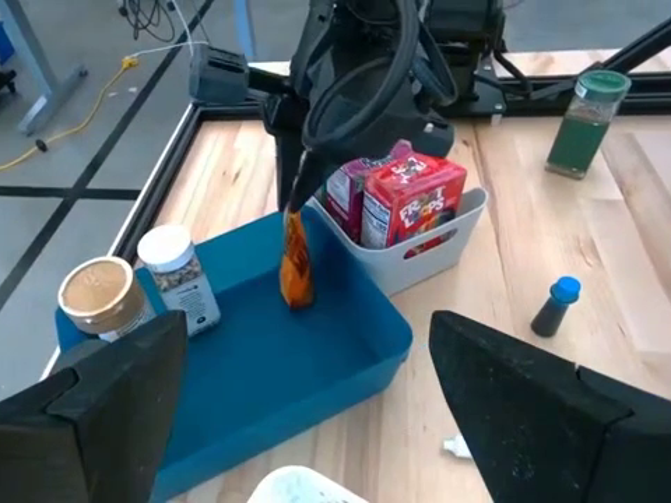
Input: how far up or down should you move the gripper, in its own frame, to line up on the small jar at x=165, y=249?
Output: Down 2.6 in.
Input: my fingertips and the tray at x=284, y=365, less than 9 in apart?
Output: No.
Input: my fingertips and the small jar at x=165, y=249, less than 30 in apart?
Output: Yes.
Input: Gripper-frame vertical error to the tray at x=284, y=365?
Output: Down 6.9 in.
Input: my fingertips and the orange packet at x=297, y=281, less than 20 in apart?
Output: Yes.
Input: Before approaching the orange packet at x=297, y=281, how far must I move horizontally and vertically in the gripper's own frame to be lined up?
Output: Right 0.5 in; down 4.3 in.
